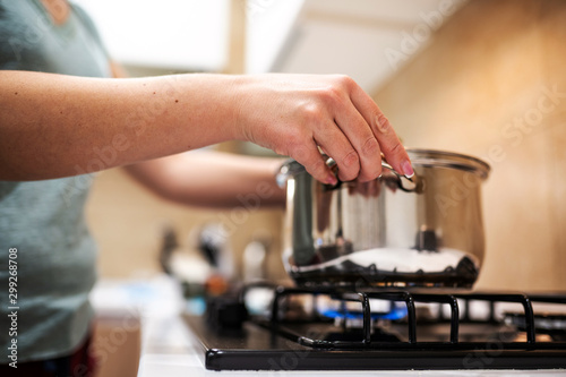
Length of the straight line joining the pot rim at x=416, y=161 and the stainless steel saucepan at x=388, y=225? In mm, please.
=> approx. 71 mm
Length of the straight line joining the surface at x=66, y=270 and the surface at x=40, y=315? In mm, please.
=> approx. 63 mm
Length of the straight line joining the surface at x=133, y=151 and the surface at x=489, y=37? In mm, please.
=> approx. 595 mm
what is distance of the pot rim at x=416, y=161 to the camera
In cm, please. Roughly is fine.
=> approx. 76 cm
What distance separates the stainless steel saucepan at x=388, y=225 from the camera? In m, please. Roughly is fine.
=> approx. 0.75 m
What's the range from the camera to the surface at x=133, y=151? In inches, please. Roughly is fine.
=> approx. 28 in
